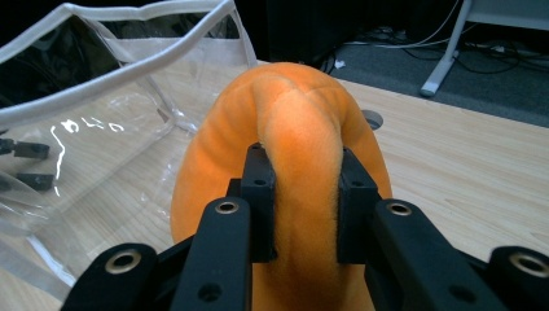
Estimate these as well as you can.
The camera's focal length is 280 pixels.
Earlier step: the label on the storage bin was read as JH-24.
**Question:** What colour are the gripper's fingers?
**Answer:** The gripper's fingers are black.

**Question:** Which is closer to the camera if you compare the orange plush toy at x=291, y=130 and the spot at x=165, y=214? Tell me briefly.
**Answer:** The orange plush toy at x=291, y=130 is nearer.

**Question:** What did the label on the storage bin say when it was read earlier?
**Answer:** The label on the storage bin said JH-24.

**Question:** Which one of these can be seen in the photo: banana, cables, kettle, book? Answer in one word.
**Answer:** Cables

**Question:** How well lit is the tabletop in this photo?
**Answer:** Fairly evenly lit

**Question:** Which one is farther, camera-wise: the spot at x=308, y=152 or the spot at x=436, y=22? Tell me briefly.
**Answer:** It would be the spot at x=436, y=22.

**Question:** how far is the spot at x=436, y=22 from the spot at x=336, y=267 in real life
Tell me briefly.
**Answer:** Just about 1.990 metres.

